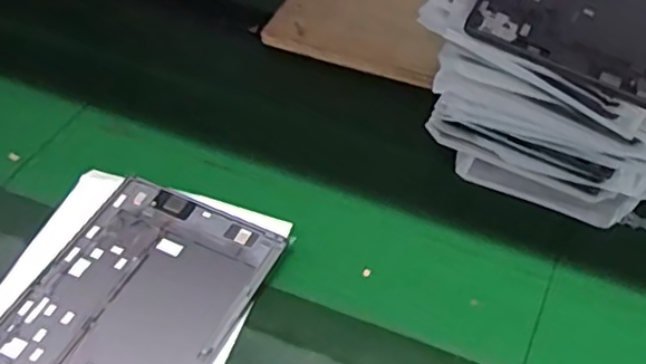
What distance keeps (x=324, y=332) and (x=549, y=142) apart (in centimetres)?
25.2

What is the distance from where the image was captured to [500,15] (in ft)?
1.715

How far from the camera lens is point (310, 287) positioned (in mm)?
557

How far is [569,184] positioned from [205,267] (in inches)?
13.24

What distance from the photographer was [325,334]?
0.524 m

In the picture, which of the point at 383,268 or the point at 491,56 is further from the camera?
the point at 383,268

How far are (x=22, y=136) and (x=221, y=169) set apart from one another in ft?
0.641

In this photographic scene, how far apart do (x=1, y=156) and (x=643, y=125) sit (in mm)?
579

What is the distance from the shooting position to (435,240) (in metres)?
0.594

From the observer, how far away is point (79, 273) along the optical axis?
57.7 centimetres

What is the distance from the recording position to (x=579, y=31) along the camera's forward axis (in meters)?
0.522

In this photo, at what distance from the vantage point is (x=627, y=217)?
59.7cm

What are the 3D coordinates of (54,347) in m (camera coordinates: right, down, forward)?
(-0.202, 0.129, 0.537)

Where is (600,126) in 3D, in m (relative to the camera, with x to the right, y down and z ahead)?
(0.222, -0.045, 0.501)

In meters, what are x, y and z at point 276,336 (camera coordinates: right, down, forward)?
(-0.035, 0.123, 0.527)

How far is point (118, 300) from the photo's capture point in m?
0.559

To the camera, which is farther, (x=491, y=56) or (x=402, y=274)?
(x=402, y=274)

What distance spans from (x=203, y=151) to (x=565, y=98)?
1.116 feet

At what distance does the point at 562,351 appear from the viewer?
1.709ft

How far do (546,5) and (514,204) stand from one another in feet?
1.028
